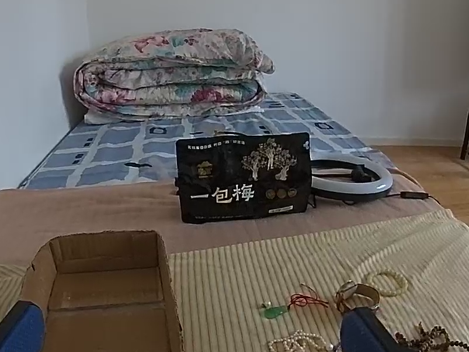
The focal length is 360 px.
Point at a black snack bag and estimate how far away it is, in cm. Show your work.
Location: (230, 177)
Edges: (176, 182), (311, 170)
Apparent size = sqrt((311 - 176)**2 + (182 - 170)**2) = 136 px
Real size ~ 23.8 cm
Depth = focal length * real size / apparent size = 360 * 23.8 / 136 = 63.0 cm
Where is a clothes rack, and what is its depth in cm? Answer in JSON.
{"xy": [464, 153], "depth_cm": 167.7}
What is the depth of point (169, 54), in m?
1.196
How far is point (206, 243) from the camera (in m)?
0.574
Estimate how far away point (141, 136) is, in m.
1.128
